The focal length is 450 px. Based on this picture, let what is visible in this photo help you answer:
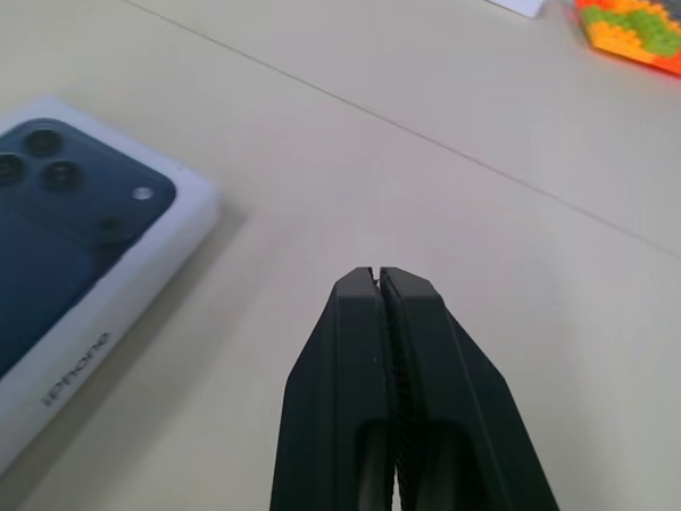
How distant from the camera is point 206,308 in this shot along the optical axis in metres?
0.166

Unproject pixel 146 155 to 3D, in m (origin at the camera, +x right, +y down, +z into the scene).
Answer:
(-0.078, -0.040, 0.177)

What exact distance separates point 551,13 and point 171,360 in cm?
45.6

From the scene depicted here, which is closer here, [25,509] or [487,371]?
[487,371]

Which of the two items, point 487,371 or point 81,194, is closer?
point 487,371

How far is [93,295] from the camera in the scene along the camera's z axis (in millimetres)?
140

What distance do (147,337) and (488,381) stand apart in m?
0.127

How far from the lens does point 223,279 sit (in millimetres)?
174

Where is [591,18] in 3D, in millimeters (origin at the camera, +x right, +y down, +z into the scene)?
(227, -213, 400)

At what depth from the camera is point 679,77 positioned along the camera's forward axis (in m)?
0.419

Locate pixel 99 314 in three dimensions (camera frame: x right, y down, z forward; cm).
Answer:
(-7.5, 1.8, 13.8)

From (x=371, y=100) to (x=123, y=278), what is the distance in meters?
0.186

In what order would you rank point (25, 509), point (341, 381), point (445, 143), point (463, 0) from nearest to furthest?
point (341, 381) < point (25, 509) < point (445, 143) < point (463, 0)

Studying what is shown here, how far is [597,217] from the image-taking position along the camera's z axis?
0.257m

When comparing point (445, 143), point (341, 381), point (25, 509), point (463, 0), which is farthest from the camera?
point (463, 0)

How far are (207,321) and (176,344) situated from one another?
0.013 meters

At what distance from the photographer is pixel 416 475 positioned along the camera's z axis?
6.2cm

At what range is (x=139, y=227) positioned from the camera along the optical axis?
0.158 meters

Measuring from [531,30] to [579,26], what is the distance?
7.8 cm

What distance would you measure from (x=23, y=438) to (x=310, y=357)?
0.373 feet

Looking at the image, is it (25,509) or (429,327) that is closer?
(429,327)

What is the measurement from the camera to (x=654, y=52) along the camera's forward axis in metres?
0.391

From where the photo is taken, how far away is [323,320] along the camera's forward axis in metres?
0.073
